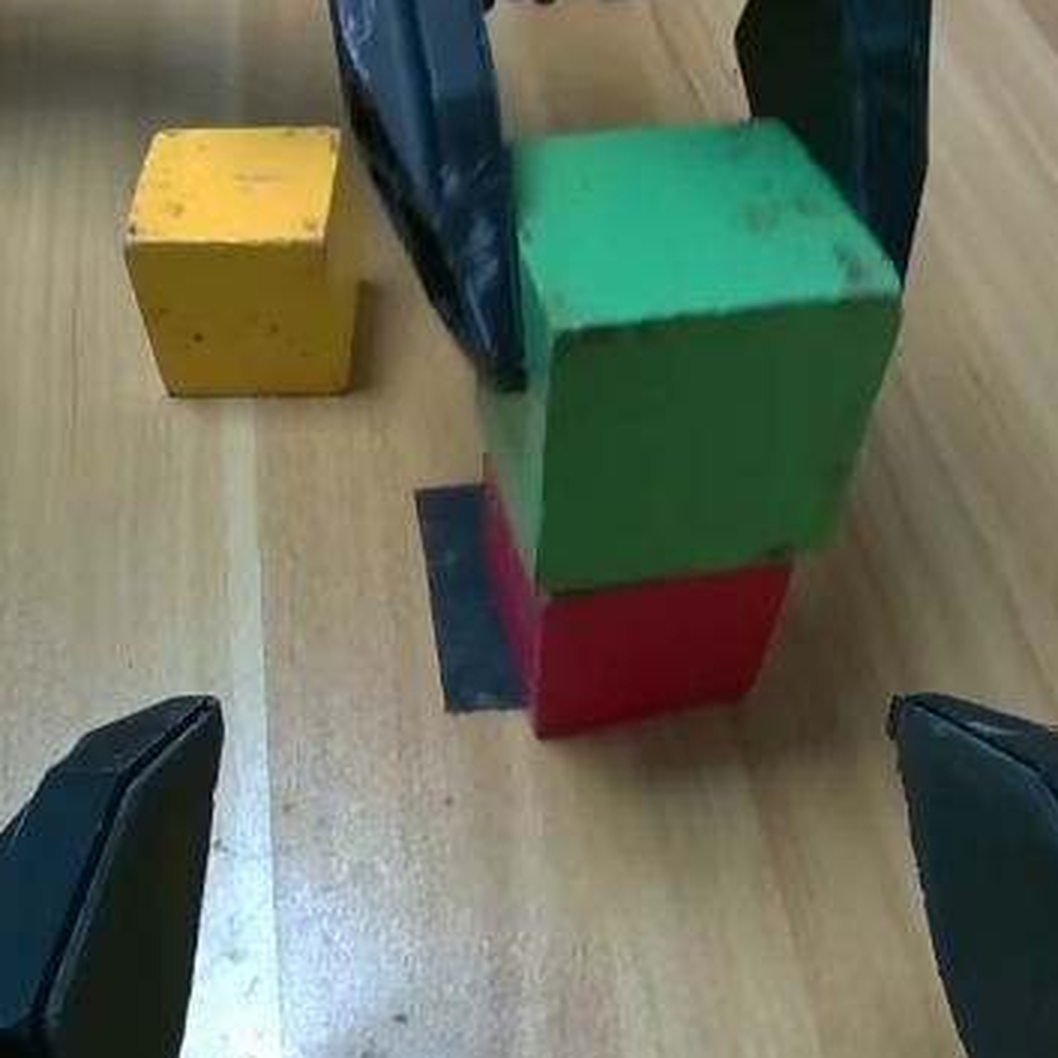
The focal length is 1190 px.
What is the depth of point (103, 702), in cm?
21.2
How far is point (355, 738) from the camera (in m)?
0.207
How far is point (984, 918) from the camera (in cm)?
9.8
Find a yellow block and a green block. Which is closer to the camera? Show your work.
Yellow block: pixel (247, 220), depth ≈ 22.7 cm
Green block: pixel (711, 304), depth ≈ 12.6 cm
Depths: 12.6 < 22.7
Answer: green block
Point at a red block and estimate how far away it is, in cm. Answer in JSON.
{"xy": [672, 645], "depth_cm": 19.1}
